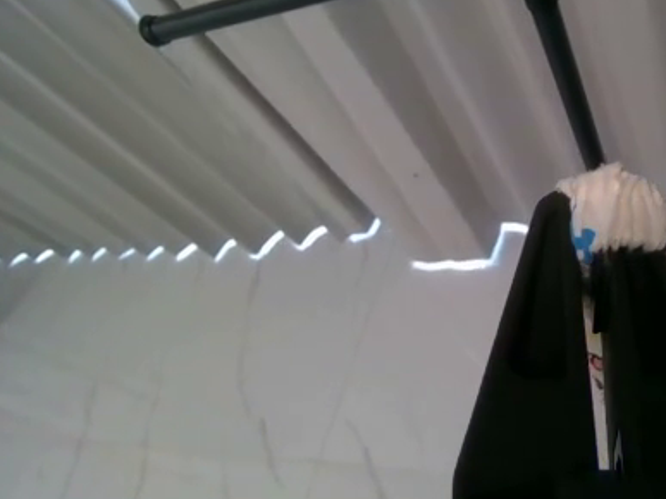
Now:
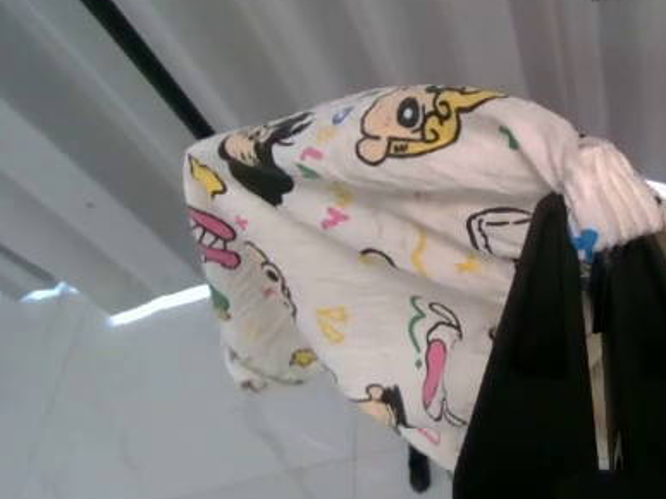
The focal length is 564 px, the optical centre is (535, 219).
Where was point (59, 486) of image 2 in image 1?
[365, 416]
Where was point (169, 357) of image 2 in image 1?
[456, 322]
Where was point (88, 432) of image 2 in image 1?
[388, 375]
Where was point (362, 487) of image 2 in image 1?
out of view
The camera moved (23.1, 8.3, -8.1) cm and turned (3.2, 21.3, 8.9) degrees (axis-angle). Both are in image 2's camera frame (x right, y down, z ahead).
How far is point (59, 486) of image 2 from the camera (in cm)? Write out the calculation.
Match in image 1: (365, 416)
Lens distortion: too large to triangulate
Depth ≈ 122.9 cm
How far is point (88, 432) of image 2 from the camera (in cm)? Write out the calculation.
Match in image 1: (388, 375)
Lens distortion: too large to triangulate
Depth ≈ 129.7 cm
